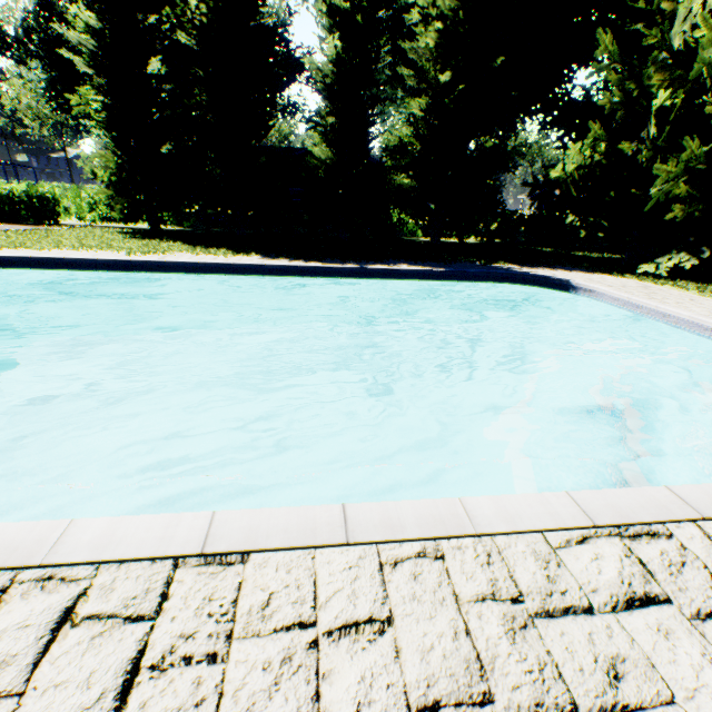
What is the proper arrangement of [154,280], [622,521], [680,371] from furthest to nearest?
[154,280] > [680,371] > [622,521]

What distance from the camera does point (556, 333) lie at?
11852mm

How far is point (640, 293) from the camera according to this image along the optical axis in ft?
33.2

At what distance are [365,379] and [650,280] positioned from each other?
1079 cm

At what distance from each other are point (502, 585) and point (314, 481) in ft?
14.2

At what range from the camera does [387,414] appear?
25.7 ft

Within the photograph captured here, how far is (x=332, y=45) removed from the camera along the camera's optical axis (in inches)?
594

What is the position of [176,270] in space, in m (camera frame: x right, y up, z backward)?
(-5.48, 2.60, -10.86)

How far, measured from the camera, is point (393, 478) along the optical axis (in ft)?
19.7

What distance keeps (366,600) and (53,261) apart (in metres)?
12.9

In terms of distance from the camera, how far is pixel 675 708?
5.04ft

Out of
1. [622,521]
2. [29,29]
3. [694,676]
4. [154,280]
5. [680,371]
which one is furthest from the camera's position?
[29,29]

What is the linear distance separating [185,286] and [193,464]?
21.9 feet

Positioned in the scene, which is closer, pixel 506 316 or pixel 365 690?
pixel 365 690

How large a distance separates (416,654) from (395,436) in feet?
17.9

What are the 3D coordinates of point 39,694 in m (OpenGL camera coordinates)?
(-1.30, -1.40, -1.47)

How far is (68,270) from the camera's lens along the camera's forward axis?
10.5 metres

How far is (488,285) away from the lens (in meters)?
12.3

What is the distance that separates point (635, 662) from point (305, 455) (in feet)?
17.7

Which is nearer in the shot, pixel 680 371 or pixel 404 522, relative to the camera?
pixel 404 522

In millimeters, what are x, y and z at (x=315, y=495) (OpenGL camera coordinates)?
(-648, -2228, -5680)

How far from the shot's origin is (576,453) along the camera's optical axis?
19.8ft

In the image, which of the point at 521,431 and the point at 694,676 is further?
the point at 521,431
